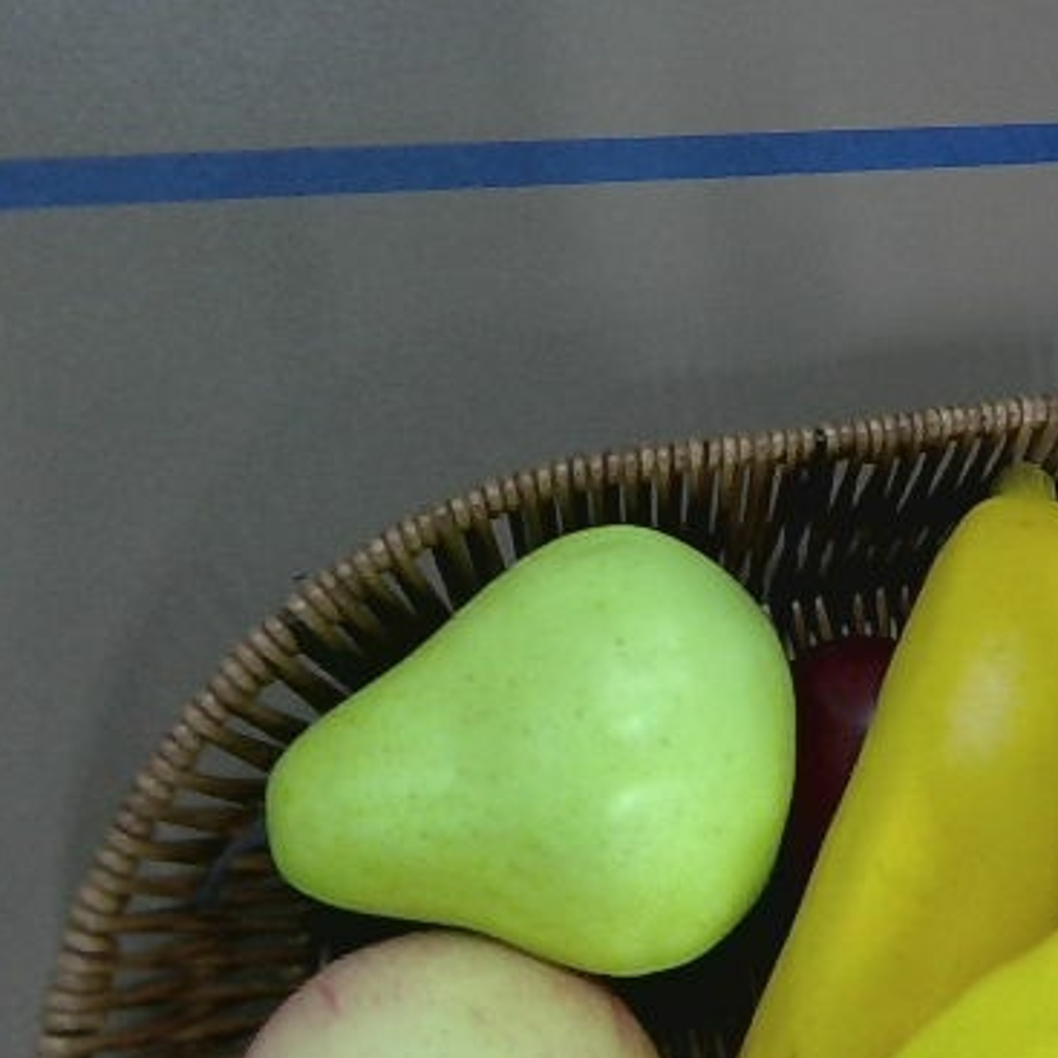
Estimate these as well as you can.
Operator: Would swinging the camera right bring the brown wicker basket at 828,520 closer to the middle of the image?
Robot: yes
Operator: Would swinging the camera left bring the brown wicker basket at 828,520 closer to the middle of the image?
Robot: no
